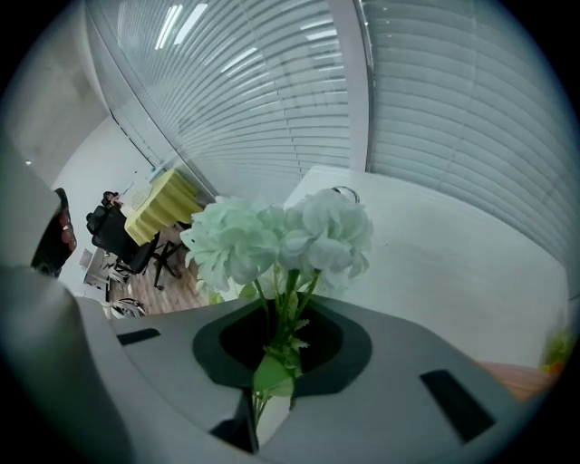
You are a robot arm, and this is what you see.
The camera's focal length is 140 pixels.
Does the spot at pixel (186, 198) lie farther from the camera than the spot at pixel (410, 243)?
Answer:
Yep.
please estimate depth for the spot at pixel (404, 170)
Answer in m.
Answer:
0.212 m.
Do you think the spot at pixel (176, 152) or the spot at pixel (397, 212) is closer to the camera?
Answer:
The spot at pixel (397, 212).
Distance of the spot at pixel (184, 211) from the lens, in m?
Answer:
1.144 m.
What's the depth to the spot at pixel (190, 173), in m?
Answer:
0.984 m.
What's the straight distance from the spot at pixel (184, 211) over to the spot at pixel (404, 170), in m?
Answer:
1.556 m.
